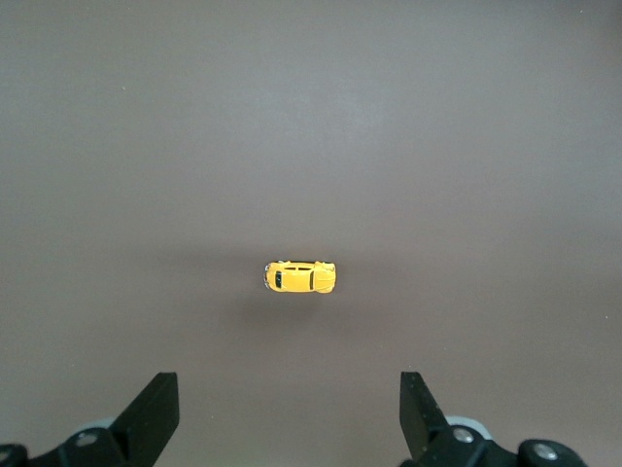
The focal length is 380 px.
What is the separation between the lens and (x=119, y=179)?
56.2cm

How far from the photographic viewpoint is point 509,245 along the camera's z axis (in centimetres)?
59.6

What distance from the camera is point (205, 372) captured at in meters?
0.62

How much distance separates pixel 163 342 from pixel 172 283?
4.03 inches

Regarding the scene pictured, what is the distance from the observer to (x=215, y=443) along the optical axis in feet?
2.11

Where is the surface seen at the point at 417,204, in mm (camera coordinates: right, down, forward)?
(159, -51, 581)

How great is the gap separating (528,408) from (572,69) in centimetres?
55.2

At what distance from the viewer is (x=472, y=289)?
608 mm

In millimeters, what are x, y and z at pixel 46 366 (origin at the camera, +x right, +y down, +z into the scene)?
(-438, 210, 611)

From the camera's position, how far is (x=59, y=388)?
618 millimetres

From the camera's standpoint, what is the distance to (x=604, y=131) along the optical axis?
567 millimetres

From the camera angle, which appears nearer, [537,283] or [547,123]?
[547,123]

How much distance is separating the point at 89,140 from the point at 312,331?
44.6cm

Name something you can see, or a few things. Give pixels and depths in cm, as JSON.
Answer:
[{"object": "car", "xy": [300, 277], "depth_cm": 56.2}]

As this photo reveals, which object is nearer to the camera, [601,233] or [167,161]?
[167,161]

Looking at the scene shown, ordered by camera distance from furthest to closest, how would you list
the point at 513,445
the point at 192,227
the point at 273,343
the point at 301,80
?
the point at 513,445
the point at 273,343
the point at 192,227
the point at 301,80

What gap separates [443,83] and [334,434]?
0.59 m

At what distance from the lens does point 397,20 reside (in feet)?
1.75
